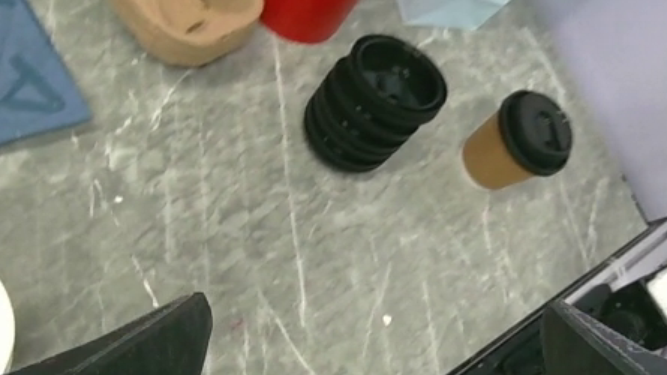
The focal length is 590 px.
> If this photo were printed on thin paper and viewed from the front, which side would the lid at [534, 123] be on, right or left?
right
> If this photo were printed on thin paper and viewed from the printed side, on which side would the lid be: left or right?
right
